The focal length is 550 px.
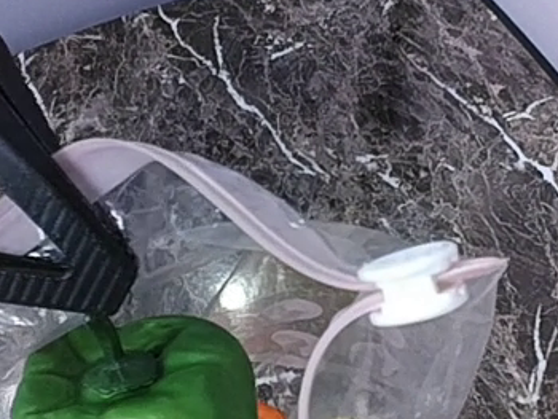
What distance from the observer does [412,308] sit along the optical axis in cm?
9.0

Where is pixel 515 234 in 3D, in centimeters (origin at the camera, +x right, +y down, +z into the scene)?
(19.5, 2.0, 42.1)

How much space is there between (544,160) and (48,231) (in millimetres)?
456

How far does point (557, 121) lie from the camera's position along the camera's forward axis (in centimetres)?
48.4

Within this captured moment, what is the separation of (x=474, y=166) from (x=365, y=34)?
186mm

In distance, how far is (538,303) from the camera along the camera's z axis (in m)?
0.391

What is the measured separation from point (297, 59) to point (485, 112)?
7.41 inches

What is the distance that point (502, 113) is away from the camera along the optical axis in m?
0.487

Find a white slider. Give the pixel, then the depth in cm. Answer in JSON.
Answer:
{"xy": [410, 282], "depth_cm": 8.9}

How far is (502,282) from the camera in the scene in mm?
400

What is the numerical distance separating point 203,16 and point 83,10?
0.493 feet

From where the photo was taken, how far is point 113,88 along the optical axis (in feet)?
1.668

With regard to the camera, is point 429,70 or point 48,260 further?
point 429,70

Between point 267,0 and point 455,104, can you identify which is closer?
point 455,104

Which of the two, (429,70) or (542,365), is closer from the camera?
(542,365)

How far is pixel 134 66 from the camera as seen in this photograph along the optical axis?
523mm

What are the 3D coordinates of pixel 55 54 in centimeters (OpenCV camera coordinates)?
(-24.0, -16.7, 53.8)

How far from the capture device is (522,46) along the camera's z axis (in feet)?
1.760
